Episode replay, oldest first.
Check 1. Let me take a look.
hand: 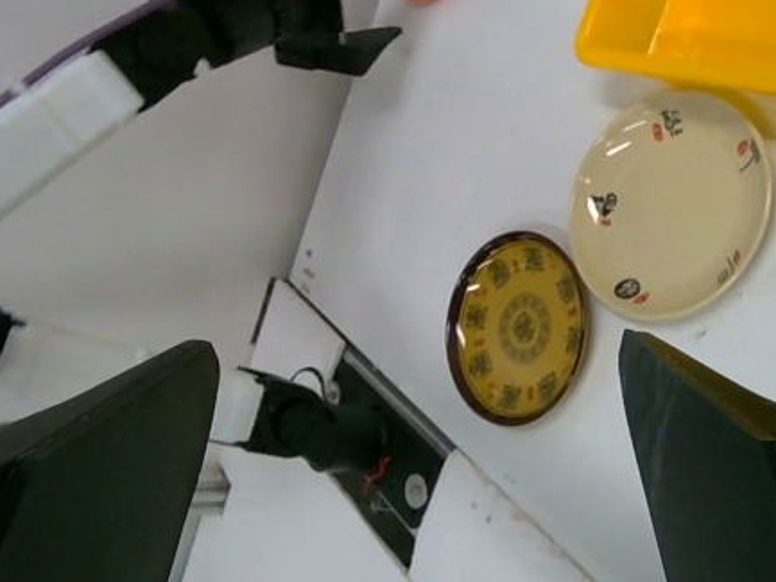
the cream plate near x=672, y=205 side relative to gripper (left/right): right
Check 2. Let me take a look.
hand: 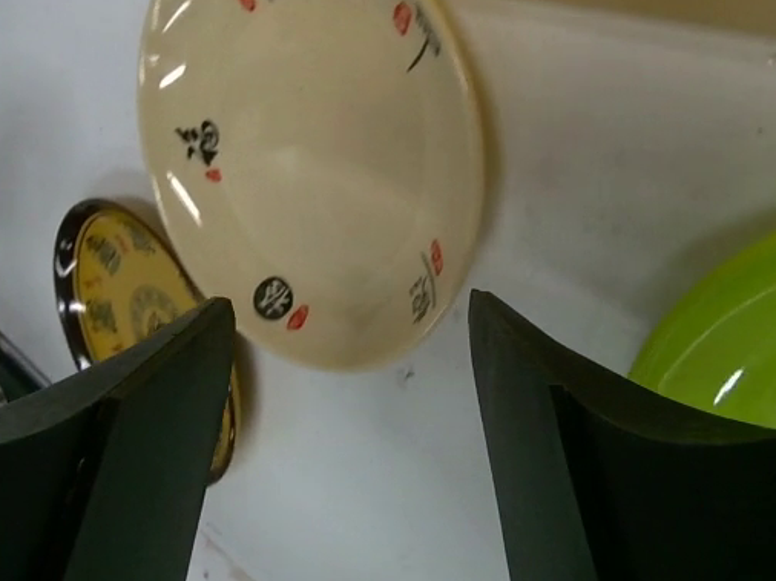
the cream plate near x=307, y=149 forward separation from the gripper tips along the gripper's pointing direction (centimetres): 7
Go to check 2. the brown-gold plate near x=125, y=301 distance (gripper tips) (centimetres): 21
